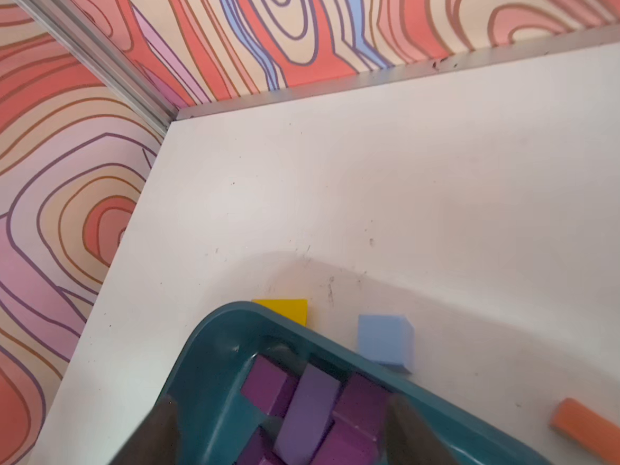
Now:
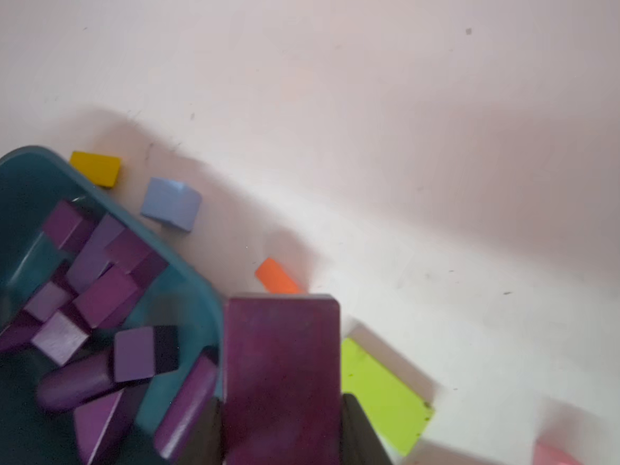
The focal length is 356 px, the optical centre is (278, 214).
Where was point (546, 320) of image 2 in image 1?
out of view
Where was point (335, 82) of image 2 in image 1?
[536, 174]
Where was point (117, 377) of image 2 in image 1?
out of view
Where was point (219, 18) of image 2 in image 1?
[371, 145]
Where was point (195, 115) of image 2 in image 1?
[375, 240]
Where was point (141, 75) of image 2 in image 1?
[302, 213]
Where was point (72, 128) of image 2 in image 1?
[240, 277]
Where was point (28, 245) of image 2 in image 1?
[217, 412]
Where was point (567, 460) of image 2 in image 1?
out of view
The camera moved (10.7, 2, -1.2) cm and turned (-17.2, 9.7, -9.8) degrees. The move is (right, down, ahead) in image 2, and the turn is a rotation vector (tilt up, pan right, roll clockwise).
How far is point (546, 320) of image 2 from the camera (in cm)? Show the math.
Match in image 1: out of view, so can't triangulate
Estimated depth: about 20.8 cm
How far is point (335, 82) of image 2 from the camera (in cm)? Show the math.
Match in image 1: (536, 174)
Lens distortion: small, but non-square pixels can throw off triangulation
Estimated depth: about 28.5 cm
